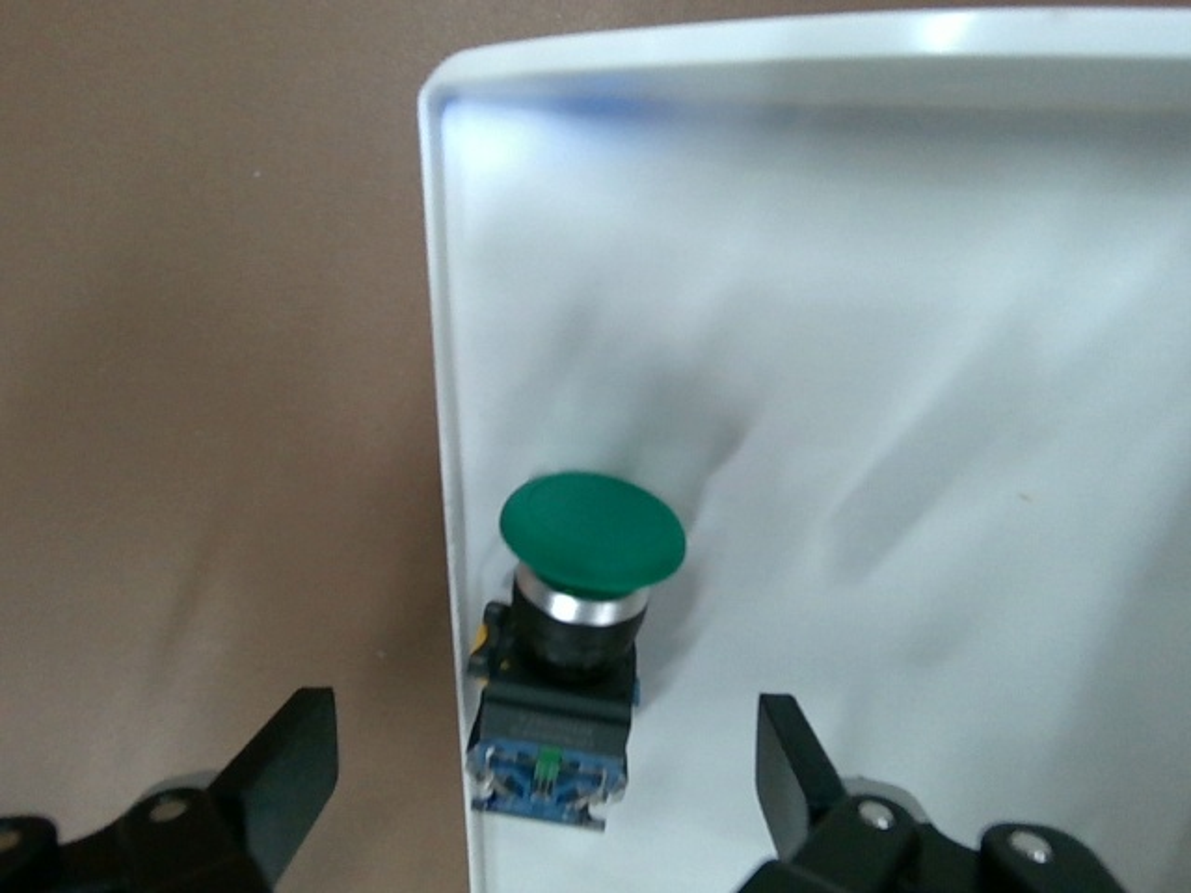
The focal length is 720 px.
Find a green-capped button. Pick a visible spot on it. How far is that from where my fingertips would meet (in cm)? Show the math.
Where the fingertips would meet: pixel (552, 711), depth ≈ 16.4 cm
Green-capped button: pixel (598, 538), depth ≈ 18.9 cm
Ahead = object depth - fingertip depth = 18.9 - 16.4 = 2.5 cm
Right of the fingertips ≈ 1.0 cm
Down from the fingertips ≈ -3.6 cm
Straight-line distance = √(ahead² + right² + down²) = √(2.5² + 1.0² + (-3.6)²) = 4.5 cm
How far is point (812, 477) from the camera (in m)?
0.221
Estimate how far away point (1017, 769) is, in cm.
25.3
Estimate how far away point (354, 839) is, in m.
0.321
